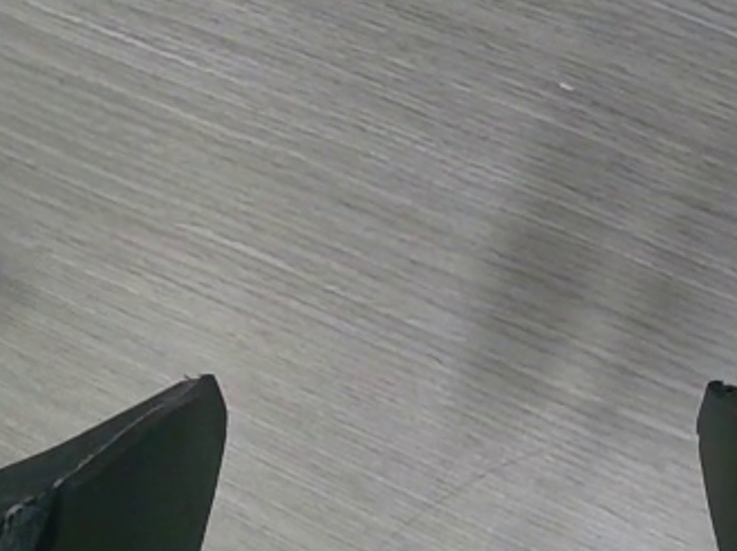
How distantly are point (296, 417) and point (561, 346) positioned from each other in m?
0.094

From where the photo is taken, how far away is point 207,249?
1.021ft

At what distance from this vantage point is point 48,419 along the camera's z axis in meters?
0.334

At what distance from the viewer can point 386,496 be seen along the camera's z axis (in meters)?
0.293

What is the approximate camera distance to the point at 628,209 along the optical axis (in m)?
0.264

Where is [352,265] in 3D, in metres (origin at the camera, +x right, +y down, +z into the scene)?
(-0.004, -0.003, 0.294)

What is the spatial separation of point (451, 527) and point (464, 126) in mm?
131

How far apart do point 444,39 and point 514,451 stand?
13.4cm

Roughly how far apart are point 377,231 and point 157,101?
9.1 centimetres

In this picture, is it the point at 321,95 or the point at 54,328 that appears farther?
the point at 54,328

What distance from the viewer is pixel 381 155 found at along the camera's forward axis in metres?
0.289

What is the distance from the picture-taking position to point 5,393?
34.0 centimetres

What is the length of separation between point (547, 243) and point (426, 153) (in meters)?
0.049

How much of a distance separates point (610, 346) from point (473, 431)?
0.052 m

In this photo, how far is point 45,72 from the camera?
1.081 feet

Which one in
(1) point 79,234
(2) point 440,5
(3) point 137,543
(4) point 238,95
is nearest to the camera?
(3) point 137,543

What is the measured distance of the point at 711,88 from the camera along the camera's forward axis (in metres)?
0.255

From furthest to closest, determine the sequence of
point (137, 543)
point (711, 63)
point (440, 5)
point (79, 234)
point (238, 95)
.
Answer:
point (79, 234)
point (238, 95)
point (440, 5)
point (711, 63)
point (137, 543)

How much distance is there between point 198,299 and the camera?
313 millimetres

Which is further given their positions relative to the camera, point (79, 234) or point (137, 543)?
point (79, 234)

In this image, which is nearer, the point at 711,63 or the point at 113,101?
the point at 711,63

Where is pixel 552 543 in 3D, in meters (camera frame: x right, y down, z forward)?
(0.059, 0.086, 0.275)

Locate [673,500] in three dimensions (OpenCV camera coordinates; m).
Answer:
(0.095, 0.070, 0.262)
